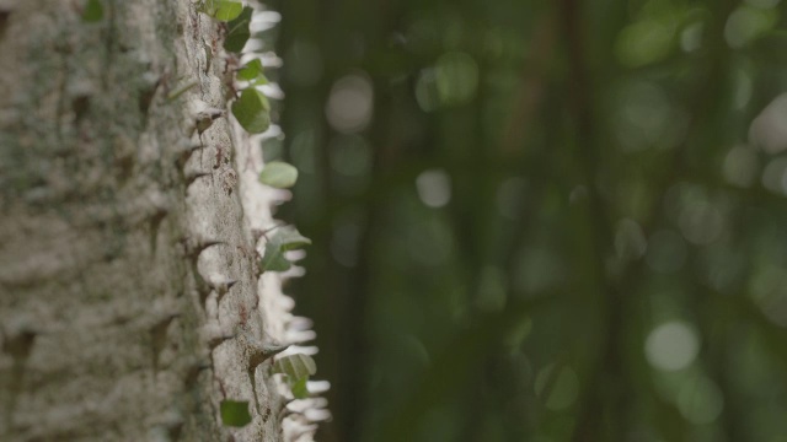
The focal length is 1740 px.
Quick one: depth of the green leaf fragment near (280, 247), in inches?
approximately 24.9 inches

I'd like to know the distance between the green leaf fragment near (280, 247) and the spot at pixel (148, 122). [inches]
approximately 3.7 inches

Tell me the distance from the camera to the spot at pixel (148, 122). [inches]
approximately 21.8 inches

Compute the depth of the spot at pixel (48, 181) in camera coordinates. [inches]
approximately 21.1 inches

